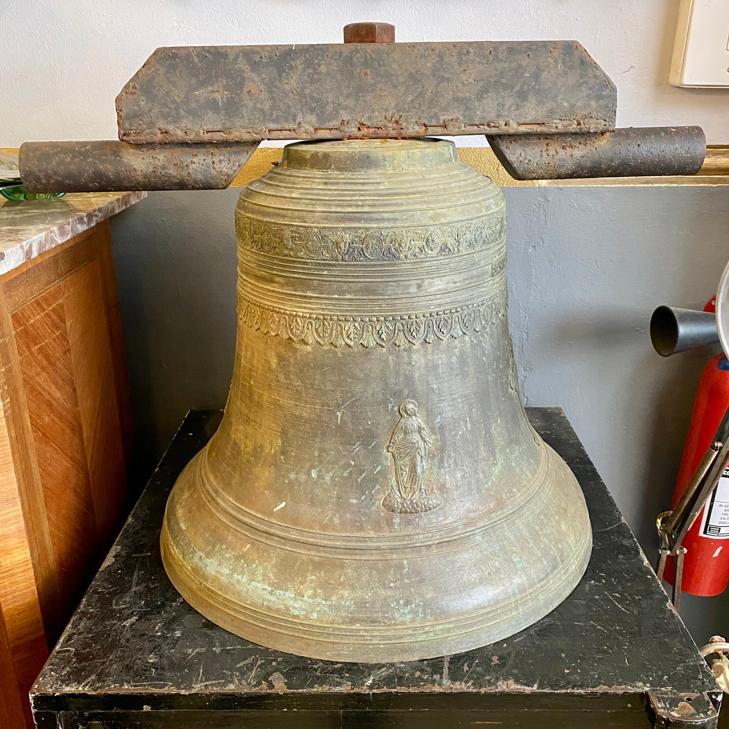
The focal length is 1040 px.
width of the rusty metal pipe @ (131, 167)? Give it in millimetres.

approximately 48 mm

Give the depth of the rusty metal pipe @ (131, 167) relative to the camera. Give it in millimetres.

approximately 1143 mm

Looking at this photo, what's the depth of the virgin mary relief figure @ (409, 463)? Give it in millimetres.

approximately 1194 mm

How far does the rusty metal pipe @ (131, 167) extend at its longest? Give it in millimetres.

approximately 246 mm

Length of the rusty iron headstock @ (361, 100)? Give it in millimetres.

approximately 725 mm

